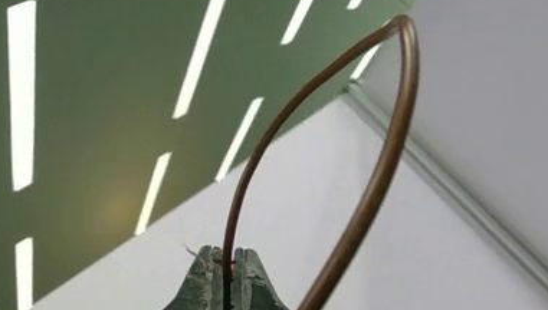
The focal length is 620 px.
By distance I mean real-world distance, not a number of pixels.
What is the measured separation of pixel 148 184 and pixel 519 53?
0.603 meters

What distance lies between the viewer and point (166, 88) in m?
1.185

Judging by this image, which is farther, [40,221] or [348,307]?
[40,221]

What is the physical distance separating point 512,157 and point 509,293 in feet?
0.681

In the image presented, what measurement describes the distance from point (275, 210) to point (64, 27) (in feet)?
1.892

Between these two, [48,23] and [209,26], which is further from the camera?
[209,26]

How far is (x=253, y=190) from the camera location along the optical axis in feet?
3.039

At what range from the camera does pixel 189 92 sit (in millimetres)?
1213

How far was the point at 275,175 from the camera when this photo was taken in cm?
95.5

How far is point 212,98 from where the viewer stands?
4.048 ft

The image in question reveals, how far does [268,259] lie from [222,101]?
1.518 feet

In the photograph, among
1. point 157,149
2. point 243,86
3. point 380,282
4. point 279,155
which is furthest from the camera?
point 243,86

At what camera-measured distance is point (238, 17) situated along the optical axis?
4.559 feet

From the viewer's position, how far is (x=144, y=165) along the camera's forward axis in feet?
3.493

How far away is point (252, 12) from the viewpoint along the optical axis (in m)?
1.419

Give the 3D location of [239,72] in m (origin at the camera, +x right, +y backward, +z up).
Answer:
(-0.075, -1.303, 0.171)

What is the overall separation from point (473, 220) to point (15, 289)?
706mm

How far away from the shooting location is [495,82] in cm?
90.0

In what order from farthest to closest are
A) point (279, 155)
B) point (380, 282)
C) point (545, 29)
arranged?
point (279, 155)
point (380, 282)
point (545, 29)

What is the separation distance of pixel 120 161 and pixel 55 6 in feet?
1.220

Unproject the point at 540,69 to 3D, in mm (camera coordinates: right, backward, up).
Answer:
(348, -848, 112)

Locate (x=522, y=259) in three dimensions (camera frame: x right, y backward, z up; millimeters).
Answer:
(379, -972, -161)
